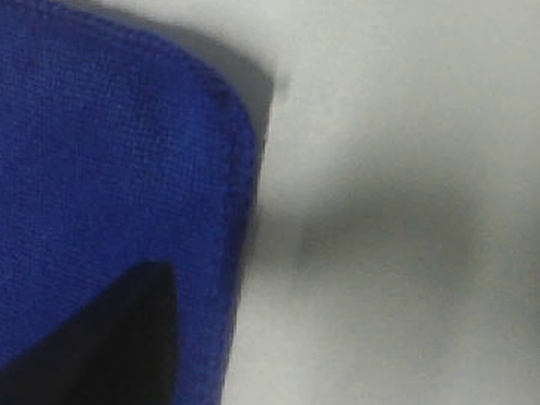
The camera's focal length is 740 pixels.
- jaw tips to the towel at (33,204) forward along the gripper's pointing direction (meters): 0.032
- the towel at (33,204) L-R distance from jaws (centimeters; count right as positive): -6.4
